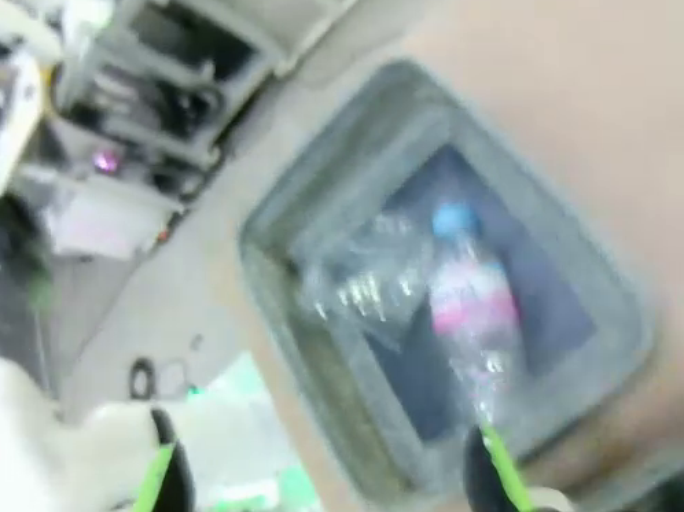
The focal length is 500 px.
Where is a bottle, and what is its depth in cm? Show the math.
Location: (474, 313)
Endpoints: (432, 324), (514, 301)
Apparent size = √((514 − 432)² + (324 − 301)²) = 85 px
Real size ≈ 5.8 cm
Depth = focal length × real size / apparent size = 500 × 5.8 / 85 = 34.1 cm
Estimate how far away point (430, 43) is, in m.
0.424
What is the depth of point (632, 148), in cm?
29.9
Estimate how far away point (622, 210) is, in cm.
30.2
